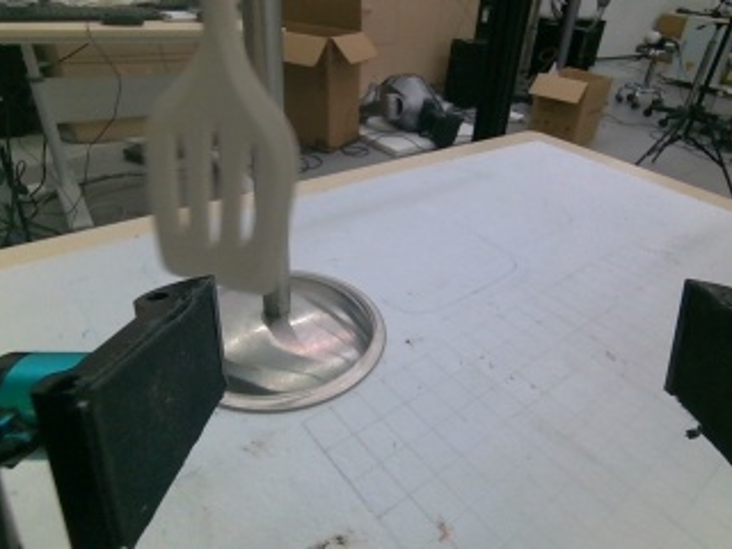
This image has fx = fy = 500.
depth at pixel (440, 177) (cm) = 61.2
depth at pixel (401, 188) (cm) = 57.9
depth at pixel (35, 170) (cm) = 210.9
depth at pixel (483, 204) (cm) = 55.5
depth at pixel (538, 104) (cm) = 279.7
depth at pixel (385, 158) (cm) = 248.5
